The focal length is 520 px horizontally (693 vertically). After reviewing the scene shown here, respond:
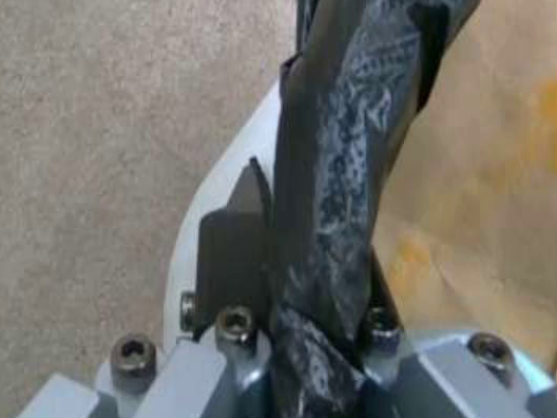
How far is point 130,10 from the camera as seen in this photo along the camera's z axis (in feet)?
1.461

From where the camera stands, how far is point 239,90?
19.13 inches

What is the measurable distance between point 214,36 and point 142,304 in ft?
0.671

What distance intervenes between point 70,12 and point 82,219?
13.5 cm

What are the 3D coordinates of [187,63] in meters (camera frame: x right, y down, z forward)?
(-0.084, -0.099, 0.463)

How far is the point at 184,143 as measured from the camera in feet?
1.461

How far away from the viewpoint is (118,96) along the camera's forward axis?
16.65 inches

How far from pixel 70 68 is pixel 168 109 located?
0.281 ft

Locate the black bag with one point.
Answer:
(353, 86)

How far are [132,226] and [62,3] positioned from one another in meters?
0.154

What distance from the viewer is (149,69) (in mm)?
443

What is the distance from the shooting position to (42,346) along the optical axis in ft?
1.162

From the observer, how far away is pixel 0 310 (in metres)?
0.345

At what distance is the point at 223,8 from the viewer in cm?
49.7

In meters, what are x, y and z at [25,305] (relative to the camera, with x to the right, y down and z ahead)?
(-0.182, 0.052, 0.354)
